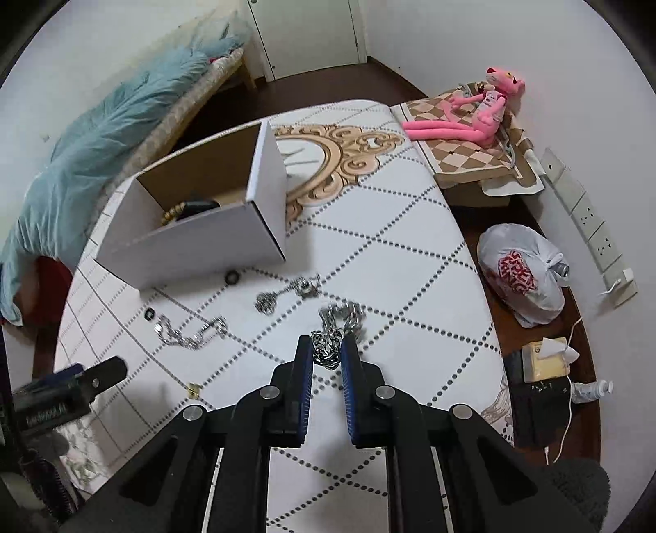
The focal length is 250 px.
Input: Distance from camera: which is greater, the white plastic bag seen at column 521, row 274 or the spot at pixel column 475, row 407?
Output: The more distant is the white plastic bag seen at column 521, row 274.
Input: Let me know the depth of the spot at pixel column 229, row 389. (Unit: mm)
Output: Around 161 mm.
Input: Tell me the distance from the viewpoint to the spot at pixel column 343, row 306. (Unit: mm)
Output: The camera is 173 mm from the spot at pixel column 343, row 306.
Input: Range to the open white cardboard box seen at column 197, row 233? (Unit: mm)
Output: 161 mm or so.
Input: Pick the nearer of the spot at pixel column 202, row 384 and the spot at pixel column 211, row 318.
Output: The spot at pixel column 202, row 384 is closest.
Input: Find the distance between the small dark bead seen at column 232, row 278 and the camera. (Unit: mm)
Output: Estimated at 205 mm.
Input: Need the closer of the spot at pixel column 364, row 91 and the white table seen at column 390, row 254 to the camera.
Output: The white table seen at column 390, row 254 is closest.
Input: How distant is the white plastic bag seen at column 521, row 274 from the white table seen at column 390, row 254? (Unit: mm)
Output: approx 429 mm
